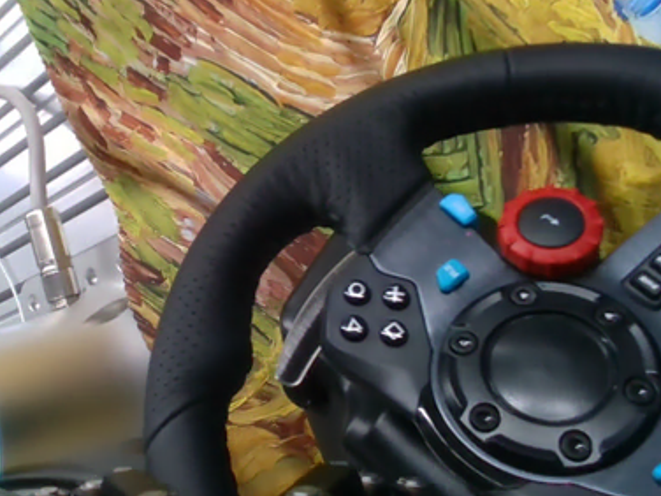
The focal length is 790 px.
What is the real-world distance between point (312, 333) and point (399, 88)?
0.341 feet

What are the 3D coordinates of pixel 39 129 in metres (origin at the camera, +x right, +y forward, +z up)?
(-0.246, 0.653, 0.101)

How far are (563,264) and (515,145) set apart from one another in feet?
0.528

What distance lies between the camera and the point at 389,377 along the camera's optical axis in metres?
0.277

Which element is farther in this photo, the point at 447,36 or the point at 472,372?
the point at 447,36

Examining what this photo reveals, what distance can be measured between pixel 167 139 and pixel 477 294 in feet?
1.131

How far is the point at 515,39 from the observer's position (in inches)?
16.44

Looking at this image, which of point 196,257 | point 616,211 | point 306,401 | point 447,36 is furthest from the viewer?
point 447,36

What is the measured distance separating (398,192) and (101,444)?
348 mm

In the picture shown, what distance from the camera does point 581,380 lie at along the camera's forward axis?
261 mm

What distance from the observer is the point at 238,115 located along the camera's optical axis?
1.754ft

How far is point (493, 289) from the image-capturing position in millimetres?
287

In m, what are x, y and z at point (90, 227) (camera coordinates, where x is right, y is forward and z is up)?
(-0.198, 0.639, 0.017)

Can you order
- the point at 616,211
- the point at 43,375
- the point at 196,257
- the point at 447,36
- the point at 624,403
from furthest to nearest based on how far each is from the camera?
the point at 43,375, the point at 447,36, the point at 616,211, the point at 196,257, the point at 624,403

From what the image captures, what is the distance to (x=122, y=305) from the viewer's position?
1.936ft

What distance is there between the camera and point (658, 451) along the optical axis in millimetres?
248

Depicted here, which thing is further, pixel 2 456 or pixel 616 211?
pixel 2 456

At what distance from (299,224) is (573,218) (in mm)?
98

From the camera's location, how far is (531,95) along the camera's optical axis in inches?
12.49

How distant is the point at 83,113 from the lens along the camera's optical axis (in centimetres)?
62.4

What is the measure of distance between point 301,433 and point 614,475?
314 mm

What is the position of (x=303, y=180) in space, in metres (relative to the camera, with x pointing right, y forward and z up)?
(-0.011, 0.307, 0.026)

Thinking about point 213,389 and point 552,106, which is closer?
point 213,389
